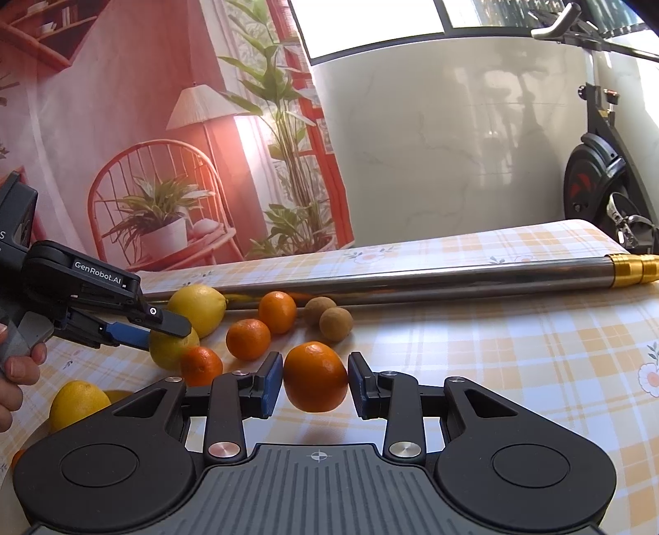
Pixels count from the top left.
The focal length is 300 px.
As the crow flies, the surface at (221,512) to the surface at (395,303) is 24 cm.
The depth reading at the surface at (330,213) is 117 cm.
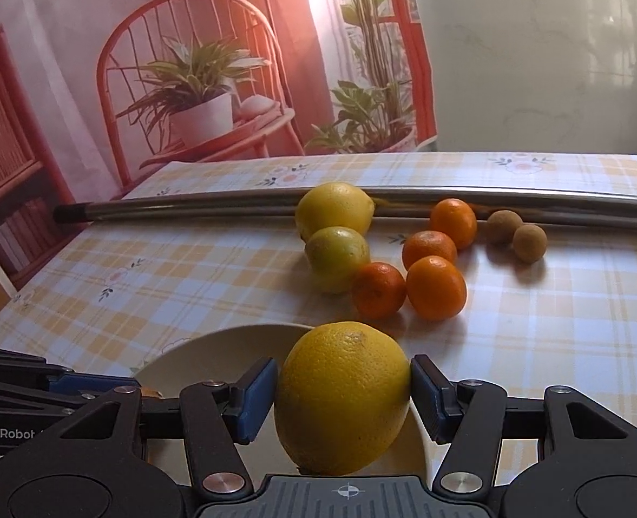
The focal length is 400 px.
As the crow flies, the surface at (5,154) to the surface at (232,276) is 59 cm.
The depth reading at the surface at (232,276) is 34 cm.
